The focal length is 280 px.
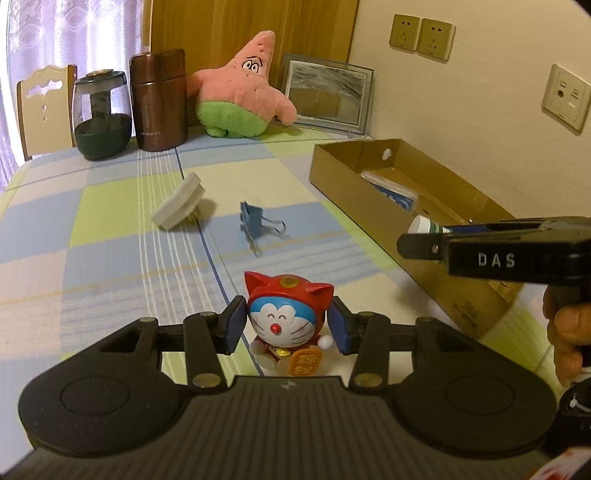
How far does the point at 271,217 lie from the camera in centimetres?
35.3

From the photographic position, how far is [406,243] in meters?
0.18

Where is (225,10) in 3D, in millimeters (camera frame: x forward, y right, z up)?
(426, -131, 471)

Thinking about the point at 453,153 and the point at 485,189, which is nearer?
the point at 485,189

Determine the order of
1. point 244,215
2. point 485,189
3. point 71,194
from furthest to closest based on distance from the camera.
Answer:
point 485,189 → point 71,194 → point 244,215

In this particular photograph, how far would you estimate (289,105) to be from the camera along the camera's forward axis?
527 mm

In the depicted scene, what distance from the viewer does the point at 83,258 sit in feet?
0.83

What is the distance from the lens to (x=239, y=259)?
0.29m

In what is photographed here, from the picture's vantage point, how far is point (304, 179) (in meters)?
0.44

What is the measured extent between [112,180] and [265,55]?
38.7cm

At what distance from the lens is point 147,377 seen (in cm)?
5.6

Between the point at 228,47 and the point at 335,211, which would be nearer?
the point at 335,211

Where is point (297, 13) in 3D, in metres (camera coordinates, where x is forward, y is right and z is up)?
(0.493, 0.023, 0.517)

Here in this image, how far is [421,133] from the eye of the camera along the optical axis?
51.3 centimetres

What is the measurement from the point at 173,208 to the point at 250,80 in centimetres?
32.3

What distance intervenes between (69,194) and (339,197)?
422mm

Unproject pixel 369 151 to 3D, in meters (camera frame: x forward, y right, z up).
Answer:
(0.459, 0.144, 0.147)

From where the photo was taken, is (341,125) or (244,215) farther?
(341,125)

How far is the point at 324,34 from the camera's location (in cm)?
55.5

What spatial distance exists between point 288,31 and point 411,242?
59.4 cm

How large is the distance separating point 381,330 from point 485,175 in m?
0.48

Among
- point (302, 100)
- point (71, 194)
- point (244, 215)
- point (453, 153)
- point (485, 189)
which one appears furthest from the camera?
point (302, 100)

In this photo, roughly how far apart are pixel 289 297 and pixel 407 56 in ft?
1.97
